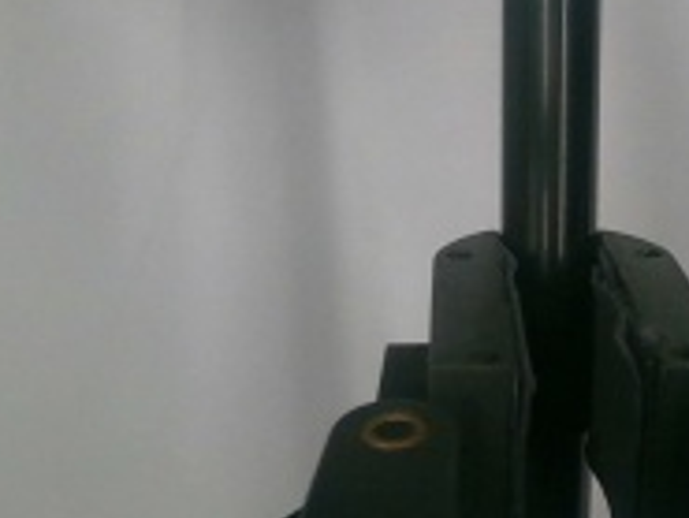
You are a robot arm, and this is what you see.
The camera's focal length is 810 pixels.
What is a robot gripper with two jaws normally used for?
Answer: It is used to grasp, hold and move objects.
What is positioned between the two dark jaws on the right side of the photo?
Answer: A shiny black rod or tube
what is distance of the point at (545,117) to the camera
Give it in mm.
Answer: I'd say 80 mm.
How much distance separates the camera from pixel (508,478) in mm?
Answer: Looks like 70 mm.
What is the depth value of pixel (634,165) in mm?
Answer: Approximately 187 mm.
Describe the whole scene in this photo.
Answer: A dark gripper reaches in from the lower right, with a glossy black upright rod between its jaws. A brass-coloured ring is set into a rounded dark part at the lower left of the gripper. The background is a plain, pale grey surface with soft, blurry shading.
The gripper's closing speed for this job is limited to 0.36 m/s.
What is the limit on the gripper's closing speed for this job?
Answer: 0.36 m/s
